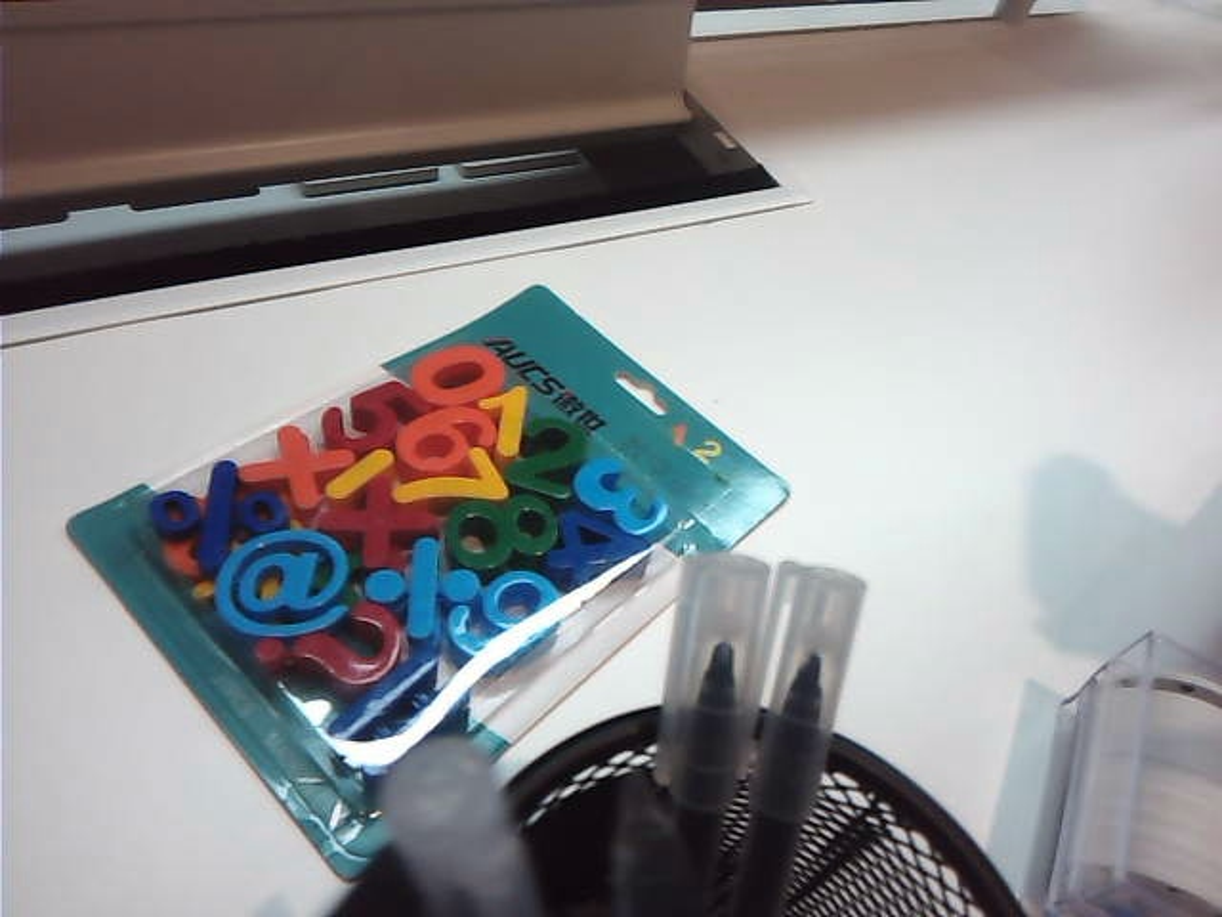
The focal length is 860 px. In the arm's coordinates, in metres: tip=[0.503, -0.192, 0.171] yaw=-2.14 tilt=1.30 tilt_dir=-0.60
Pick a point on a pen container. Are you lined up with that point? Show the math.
Pen container: at (881, 851)
Spot straight below the gripper: (528, 904)
Gap right in the picture ~ 0.055 m
Gap up in the picture ~ 0.014 m
Picture right, in the arm's axes = (cos(yaw), sin(yaw)) = (cos(-2.14), sin(-2.14)) = (-0.539, -0.842)
Picture up, in the arm's axes = (-sin(yaw), cos(yaw)) = (0.842, -0.539)
Move = gap right * picture right + gap up * picture up = 0.055 * (-0.539, -0.842) + 0.014 * (0.842, -0.539) = (-0.018, -0.054) m
Goal = tip + move = (0.503, -0.192) + (-0.018, -0.054) = (0.485, -0.246) m
Length of the move = sqrt((-0.018)**2 + (-0.054)**2) = 0.057 m
Lined up (within 0.02 m)? 0.057 >= 0.02, so no
